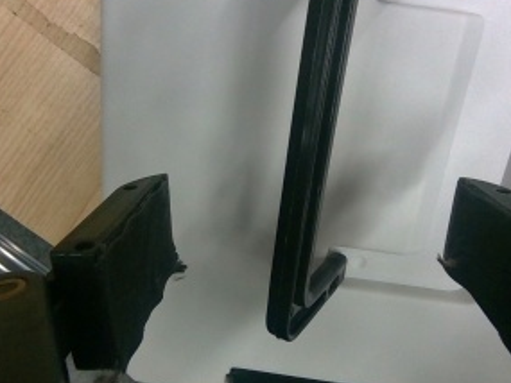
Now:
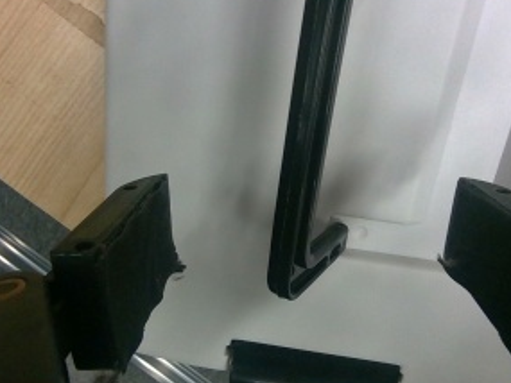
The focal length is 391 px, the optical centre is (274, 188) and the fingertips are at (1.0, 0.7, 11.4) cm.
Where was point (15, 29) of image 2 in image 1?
[10, 59]
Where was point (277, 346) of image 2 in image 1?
[279, 374]
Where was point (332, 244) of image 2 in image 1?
[331, 277]
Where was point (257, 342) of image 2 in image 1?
[259, 371]
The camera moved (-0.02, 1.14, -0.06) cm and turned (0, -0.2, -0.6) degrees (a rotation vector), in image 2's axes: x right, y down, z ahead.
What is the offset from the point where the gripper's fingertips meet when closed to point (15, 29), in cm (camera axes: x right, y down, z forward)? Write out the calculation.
Match in image 1: (10, 59)
Lens distortion: small
Without the rotation = (10, 59) rotated by (0, 0.2, 0.6) degrees = (13, 57)
Disparity in y = 57 - 29 = 28 px
Pixels from centre = 57 - 188 = -131 px
Depth = (focal length * move down - pixels from centre * move ahead) / disparity = (391 * 1.14 - (-131) * (-0.06)) / 28 = (445.74 - 7.86) / 28 = 437.88 / 28 = 15.6 cm
Right of the camera: about -10.5 cm
Down from the camera: about -6.4 cm
From the fingertips = (right, down, depth) - fingertips = (-10.5, -6.4, 15.6) - (1.0, 0.7, 11.4) = (-11.5, -7.1, 4.2) cm
Between the fingers? no
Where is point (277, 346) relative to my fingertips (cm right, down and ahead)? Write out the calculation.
Match in image 1: (279, 374)
Lens distortion: small
Without the rotation = (279, 374) rotated by (0, 0.2, 0.6) degrees = (278, 374)
Disparity in y = 374 - 346 = 28 px
Pixels from centre = 374 - 188 = 186 px
Depth = (focal length * move down - pixels from centre * move ahead) / disparity = (391 * 1.14 - 186 * (-0.06)) / 28 = (445.74 - (-11.16)) / 28 = 456.9 / 28 = 16.3 cm
Right of the camera = (x - centre x) * depth / focal length = (277 - 274) * 16.3 / 391 = 0.1 cm
Down from the camera = (y - centre y) * depth / focal length = (346 - 188) * 16.3 / 391 = 6.6 cm
From the fingertips = (right, down, depth) - fingertips = (0.1, 6.6, 16.3) - (1.0, 0.7, 11.4) = (-0.9, 5.9, 4.9) cm
Between the fingers? no
